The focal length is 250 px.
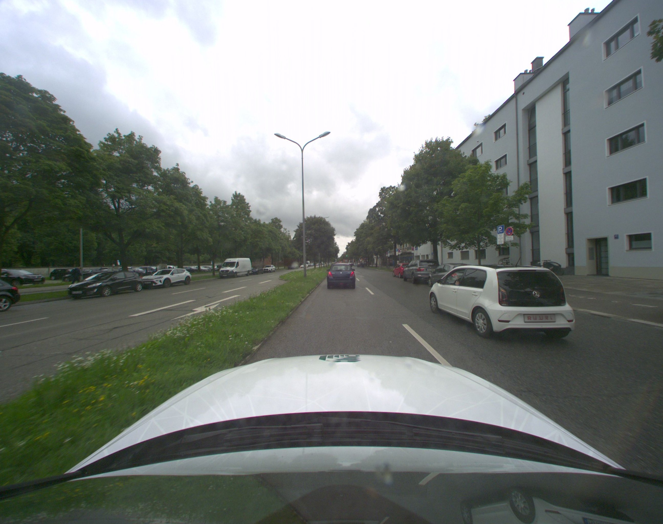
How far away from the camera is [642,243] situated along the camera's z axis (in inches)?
530

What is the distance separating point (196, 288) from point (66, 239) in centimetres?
4367

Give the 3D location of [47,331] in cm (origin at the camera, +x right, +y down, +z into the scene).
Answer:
(-704, 172, 606)

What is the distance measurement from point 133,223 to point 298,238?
2270cm

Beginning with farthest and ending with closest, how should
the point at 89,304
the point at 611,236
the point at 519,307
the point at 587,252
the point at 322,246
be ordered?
the point at 322,246, the point at 587,252, the point at 611,236, the point at 89,304, the point at 519,307

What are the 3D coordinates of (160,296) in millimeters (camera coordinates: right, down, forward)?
(-9312, 1876, 13147)

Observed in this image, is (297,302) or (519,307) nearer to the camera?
(519,307)

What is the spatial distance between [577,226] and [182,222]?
29795mm

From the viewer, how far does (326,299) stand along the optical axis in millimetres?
10184

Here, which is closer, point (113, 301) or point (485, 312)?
point (485, 312)

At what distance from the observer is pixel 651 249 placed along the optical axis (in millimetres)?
12867

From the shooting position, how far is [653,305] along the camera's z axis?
7780 mm

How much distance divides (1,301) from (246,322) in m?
12.6

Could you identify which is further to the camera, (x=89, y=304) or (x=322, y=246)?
(x=322, y=246)

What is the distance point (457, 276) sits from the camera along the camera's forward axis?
6727mm

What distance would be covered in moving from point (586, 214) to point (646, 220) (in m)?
3.20

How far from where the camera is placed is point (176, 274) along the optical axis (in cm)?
2056

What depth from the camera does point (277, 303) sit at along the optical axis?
758 centimetres

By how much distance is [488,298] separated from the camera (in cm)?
479

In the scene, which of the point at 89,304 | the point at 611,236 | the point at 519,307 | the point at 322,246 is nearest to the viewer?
the point at 519,307

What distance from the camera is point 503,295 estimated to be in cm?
449

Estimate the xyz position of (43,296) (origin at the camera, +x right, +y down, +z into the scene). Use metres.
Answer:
(-16.72, 2.04, 14.18)

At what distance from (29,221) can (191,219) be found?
9.24 meters
